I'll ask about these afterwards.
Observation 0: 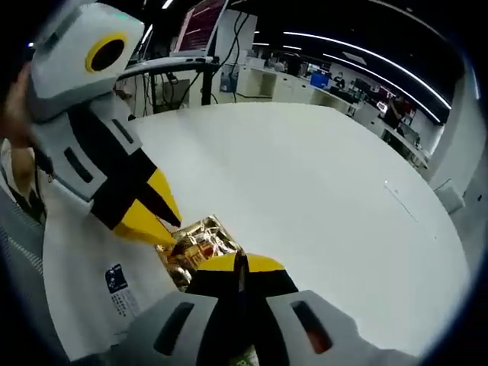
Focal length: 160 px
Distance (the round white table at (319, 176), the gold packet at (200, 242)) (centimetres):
19.9
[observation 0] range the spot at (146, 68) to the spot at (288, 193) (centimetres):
38.5
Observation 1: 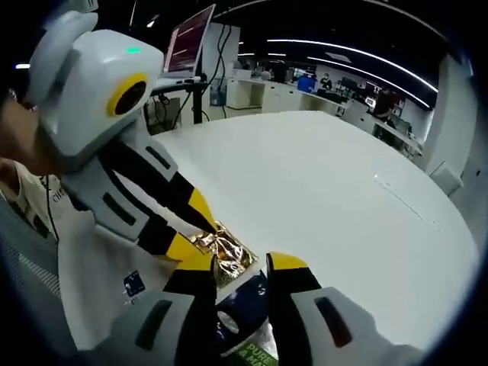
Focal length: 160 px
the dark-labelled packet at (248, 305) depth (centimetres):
10.6
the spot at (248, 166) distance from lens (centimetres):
27.6
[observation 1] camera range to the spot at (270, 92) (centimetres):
245.0
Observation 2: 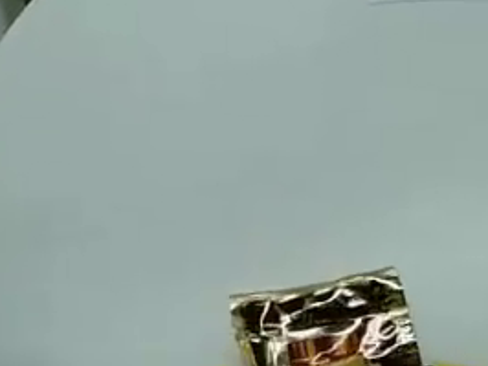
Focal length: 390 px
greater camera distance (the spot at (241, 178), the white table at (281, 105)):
white table at (281, 105)
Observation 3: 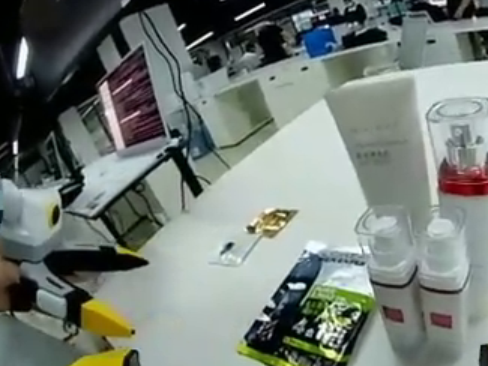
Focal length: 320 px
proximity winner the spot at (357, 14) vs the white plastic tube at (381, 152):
white plastic tube at (381, 152)
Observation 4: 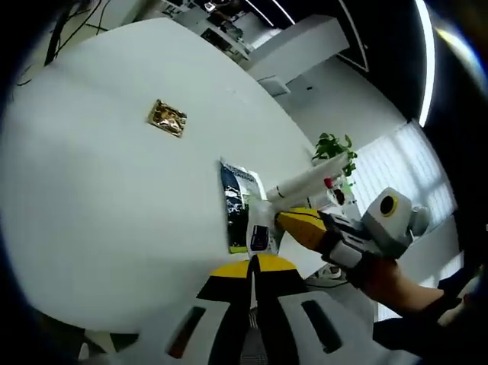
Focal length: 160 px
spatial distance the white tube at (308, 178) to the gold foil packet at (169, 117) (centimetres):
27.1
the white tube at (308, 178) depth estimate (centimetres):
29.1
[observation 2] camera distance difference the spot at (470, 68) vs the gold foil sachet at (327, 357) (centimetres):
13.6
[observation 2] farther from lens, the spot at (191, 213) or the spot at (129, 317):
spot at (191, 213)
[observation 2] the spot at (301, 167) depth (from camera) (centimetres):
20.8
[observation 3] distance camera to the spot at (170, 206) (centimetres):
236.8
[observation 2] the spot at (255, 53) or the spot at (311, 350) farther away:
spot at (255, 53)
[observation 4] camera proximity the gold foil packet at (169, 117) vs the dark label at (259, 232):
dark label
